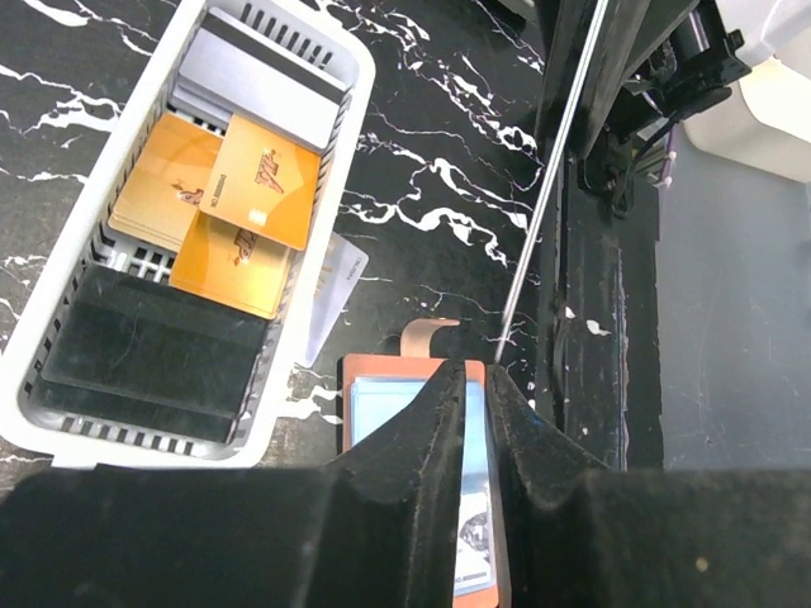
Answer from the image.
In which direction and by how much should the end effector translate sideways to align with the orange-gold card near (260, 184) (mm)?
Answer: Probably 117 mm left.
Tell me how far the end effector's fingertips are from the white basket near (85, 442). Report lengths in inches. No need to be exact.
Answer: Around 7 in, I'd say.
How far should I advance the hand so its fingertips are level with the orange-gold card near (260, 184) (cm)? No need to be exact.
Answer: Something like 16 cm.
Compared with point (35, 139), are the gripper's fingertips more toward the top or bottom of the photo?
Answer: The gripper's fingertips are closer to the bottom edge than point (35, 139).
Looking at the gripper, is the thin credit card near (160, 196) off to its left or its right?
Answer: The answer is left.
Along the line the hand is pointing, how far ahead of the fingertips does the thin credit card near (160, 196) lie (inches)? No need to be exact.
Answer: Around 5 in to go.
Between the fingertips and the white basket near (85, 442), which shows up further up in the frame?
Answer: The fingertips are further up in the frame.
